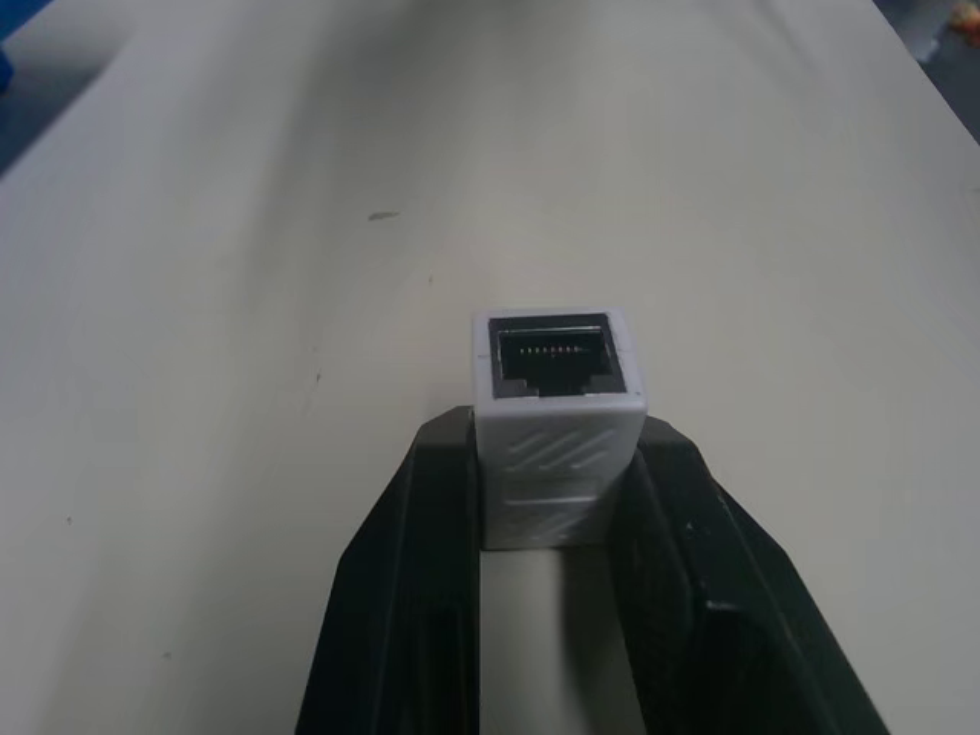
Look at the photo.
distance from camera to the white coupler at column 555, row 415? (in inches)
2.8 in
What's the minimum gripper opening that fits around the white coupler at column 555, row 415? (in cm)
2.0 cm
